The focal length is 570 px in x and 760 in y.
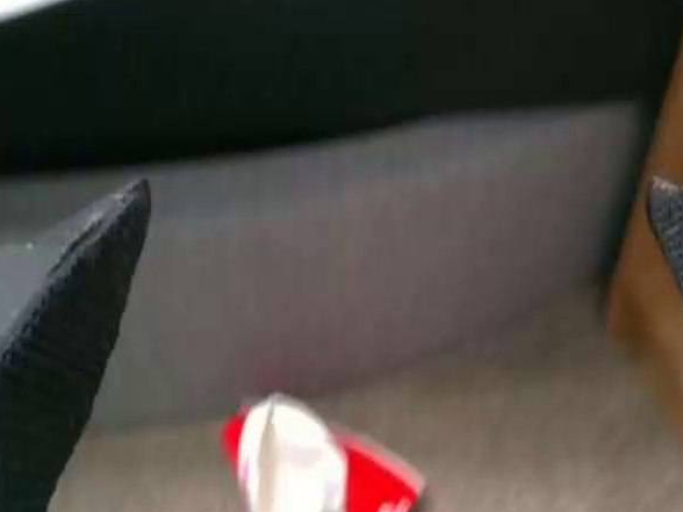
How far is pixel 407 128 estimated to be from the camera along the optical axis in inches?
18.14

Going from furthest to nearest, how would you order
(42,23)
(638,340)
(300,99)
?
(638,340)
(300,99)
(42,23)

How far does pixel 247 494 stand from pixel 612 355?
13.74 inches

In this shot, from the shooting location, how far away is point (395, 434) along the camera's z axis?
51.0cm

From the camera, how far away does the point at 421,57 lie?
421 millimetres

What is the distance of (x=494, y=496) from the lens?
1.546 feet

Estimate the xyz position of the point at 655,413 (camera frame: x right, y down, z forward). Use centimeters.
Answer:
(28.1, 10.5, 50.8)

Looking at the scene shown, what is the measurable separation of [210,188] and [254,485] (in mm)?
175

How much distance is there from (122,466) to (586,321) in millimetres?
444

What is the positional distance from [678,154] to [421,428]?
10.85 inches

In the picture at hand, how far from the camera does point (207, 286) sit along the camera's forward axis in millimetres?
466

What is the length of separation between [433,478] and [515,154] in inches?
8.57

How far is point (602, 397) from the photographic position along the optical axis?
519 mm

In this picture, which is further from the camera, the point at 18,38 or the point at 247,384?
the point at 247,384

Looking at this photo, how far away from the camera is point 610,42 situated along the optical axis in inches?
17.06

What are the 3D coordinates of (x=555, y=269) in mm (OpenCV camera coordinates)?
(215, 10, 565)

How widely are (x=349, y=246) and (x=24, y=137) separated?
0.253m

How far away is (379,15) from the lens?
391mm

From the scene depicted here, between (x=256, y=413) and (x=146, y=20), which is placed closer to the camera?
(x=146, y=20)

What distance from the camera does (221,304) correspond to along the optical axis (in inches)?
18.72

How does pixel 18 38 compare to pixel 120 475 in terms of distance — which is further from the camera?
pixel 120 475

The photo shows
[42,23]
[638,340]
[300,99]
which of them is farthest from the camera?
[638,340]

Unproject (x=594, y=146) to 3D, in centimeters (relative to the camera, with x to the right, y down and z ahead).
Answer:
(22.7, -7.4, 49.9)
